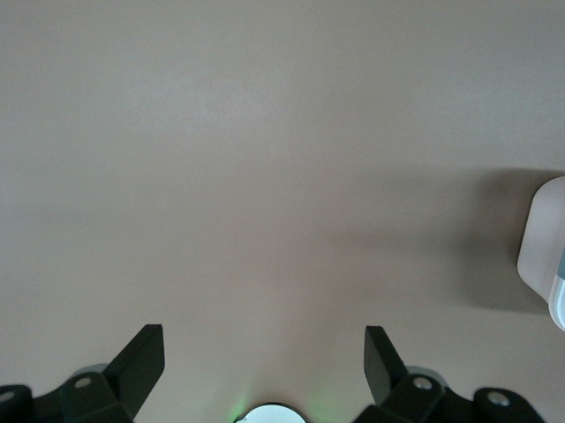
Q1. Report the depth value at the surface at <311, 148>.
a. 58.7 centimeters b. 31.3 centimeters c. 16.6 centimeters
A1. a

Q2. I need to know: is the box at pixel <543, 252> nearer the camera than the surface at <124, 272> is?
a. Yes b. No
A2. a

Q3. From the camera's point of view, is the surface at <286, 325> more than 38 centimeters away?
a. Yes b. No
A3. a

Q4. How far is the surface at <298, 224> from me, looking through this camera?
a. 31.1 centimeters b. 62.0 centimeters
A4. b

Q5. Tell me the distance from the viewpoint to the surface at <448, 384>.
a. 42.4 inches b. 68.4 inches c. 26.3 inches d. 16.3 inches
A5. c

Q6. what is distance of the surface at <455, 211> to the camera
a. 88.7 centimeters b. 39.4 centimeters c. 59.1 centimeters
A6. c

